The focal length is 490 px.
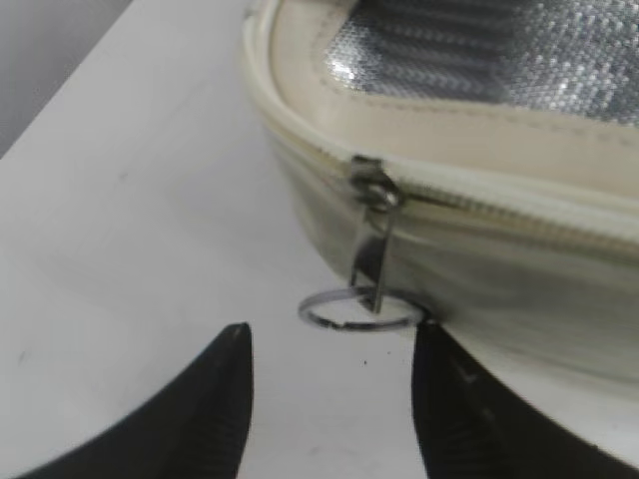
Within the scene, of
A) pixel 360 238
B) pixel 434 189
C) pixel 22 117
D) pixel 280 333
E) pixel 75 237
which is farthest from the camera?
pixel 22 117

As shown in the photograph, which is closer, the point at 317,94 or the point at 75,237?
the point at 317,94

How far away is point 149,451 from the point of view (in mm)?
68

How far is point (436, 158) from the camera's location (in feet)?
0.31

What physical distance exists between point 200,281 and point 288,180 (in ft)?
0.24

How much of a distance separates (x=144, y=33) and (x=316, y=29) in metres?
0.29

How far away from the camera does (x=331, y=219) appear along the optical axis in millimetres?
122

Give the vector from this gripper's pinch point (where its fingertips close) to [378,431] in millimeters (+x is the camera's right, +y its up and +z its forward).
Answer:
(22, -51, 84)

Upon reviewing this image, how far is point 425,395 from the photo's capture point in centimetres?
10.5

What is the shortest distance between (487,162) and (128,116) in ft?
0.94

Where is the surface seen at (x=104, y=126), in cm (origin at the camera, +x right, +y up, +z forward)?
(-14.2, 6.4, 32.5)

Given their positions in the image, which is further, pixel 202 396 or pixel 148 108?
pixel 148 108

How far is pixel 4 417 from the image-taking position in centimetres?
24.9

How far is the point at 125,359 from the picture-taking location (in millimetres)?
247

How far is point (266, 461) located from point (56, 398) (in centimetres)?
11.5

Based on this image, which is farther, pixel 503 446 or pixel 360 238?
pixel 360 238

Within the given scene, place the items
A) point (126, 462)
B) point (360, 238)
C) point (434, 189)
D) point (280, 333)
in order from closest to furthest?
1. point (126, 462)
2. point (434, 189)
3. point (360, 238)
4. point (280, 333)

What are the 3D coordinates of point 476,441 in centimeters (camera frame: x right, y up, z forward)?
(2.4, -3.3, 7.5)

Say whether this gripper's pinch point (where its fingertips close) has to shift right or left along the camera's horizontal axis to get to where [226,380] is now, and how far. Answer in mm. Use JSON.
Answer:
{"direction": "left", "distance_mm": 21}

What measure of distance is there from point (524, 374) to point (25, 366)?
9.62 inches

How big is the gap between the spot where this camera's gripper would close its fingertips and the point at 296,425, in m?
0.11

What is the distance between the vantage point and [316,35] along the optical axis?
11.3 cm

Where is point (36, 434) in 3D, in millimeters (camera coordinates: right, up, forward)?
(-138, -103, 241)

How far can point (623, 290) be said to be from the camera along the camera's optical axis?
3.89 inches

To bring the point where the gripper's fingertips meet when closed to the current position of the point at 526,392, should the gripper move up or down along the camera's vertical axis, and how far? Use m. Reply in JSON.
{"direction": "down", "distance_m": 0.032}

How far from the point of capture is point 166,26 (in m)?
0.35

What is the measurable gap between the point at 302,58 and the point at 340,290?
5.28 inches
